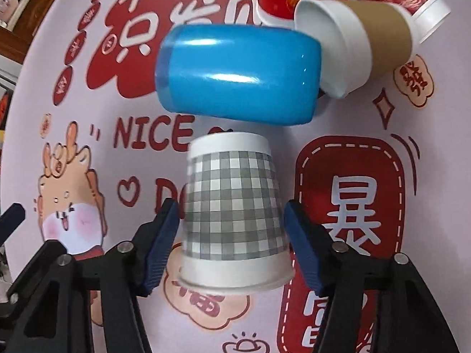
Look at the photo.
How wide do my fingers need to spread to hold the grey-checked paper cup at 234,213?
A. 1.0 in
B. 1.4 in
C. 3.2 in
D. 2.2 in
D. 2.2 in

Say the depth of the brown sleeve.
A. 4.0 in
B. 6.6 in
A. 4.0 in

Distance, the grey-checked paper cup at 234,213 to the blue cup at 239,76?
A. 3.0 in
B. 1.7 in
A. 3.0 in

